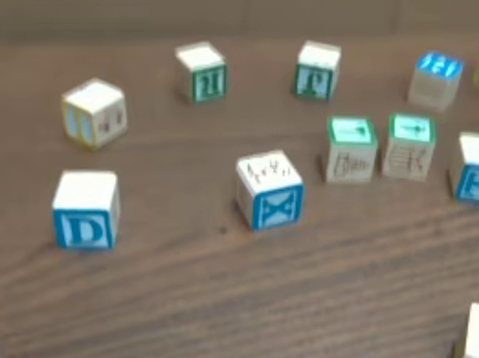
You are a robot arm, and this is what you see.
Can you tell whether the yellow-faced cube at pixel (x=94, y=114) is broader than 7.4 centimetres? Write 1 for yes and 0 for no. 0
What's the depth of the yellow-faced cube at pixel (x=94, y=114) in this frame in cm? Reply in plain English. Depth: 38.2 centimetres.
